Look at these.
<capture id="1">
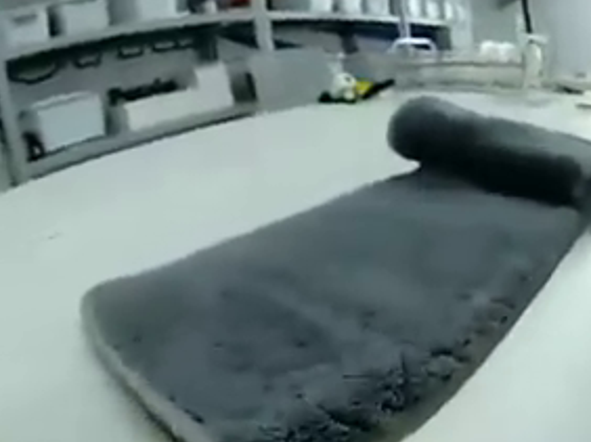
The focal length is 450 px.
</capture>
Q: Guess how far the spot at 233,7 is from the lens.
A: Estimated at 3.02 meters.
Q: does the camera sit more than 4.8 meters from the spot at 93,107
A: no
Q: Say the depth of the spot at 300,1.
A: Around 2.87 meters.
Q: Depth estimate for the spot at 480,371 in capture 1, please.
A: 0.15 meters or so.
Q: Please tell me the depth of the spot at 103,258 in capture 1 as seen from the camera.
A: About 0.31 meters.
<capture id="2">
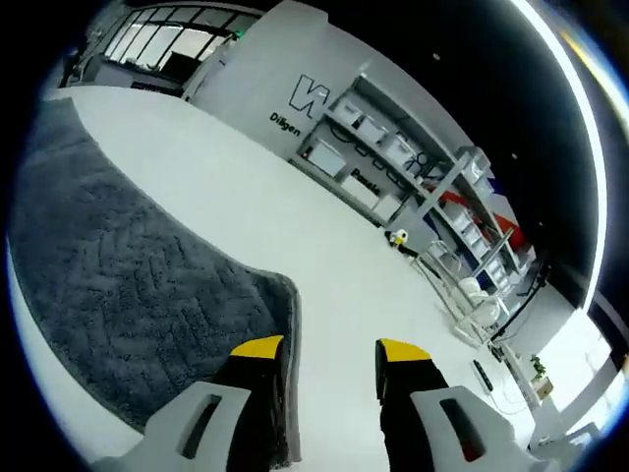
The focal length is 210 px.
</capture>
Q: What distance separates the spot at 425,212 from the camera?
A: The depth is 2.13 meters.
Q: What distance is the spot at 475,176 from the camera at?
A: Somewhere near 2.02 meters.
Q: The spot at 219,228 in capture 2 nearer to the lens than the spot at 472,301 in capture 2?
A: yes
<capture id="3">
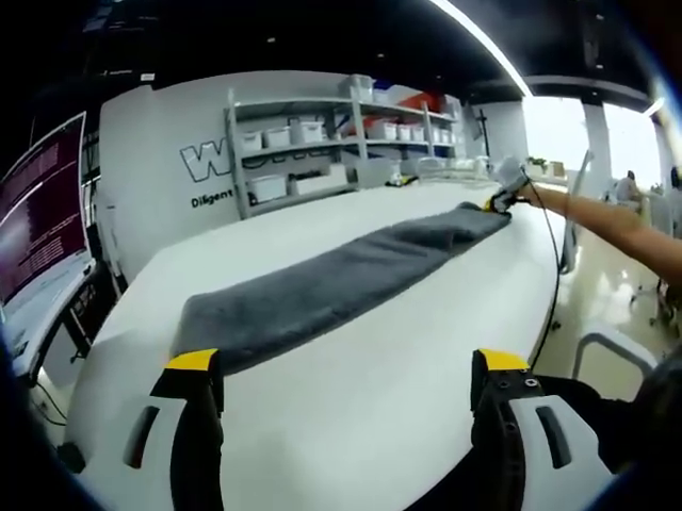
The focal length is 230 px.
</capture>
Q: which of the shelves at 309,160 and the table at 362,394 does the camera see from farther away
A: The shelves.
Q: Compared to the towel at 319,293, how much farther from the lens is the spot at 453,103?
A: The spot at 453,103 sits 3.58 meters further back.
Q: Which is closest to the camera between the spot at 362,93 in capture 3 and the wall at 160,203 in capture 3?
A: The closer one is the wall at 160,203 in capture 3.
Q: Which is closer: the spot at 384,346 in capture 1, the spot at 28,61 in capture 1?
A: The closer one is the spot at 384,346 in capture 1.
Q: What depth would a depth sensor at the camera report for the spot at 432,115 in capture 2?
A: About 2.21 meters.
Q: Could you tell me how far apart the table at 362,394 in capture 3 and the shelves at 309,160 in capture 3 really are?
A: roughly 3.12 meters
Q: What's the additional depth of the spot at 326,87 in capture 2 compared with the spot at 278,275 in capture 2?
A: Estimated 1.86 meters.
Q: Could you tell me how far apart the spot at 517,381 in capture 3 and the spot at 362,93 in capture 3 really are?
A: My estimate is 3.30 meters.
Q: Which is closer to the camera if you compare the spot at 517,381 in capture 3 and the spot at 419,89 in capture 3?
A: Going with the spot at 517,381 in capture 3.
